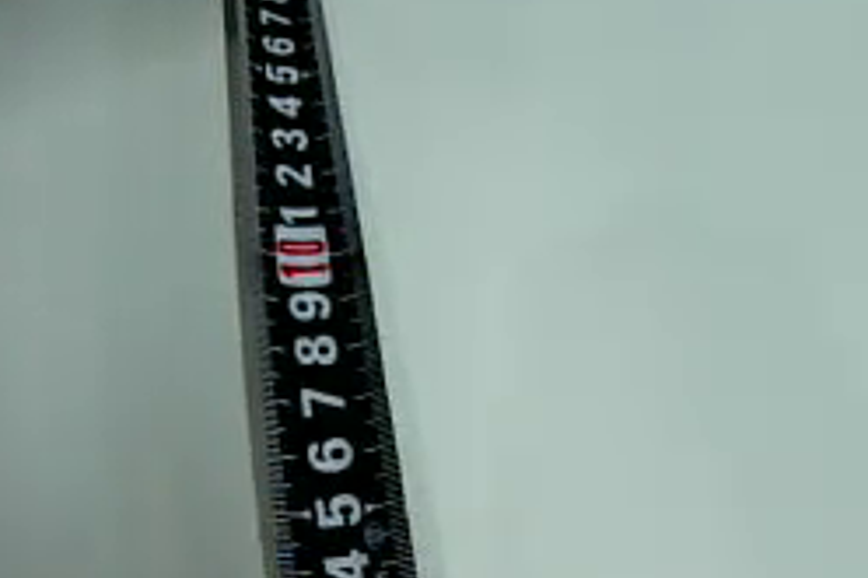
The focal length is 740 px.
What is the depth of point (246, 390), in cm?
14.6
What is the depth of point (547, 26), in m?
0.174
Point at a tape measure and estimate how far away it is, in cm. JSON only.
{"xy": [341, 534], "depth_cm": 11.6}
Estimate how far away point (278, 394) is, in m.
0.123
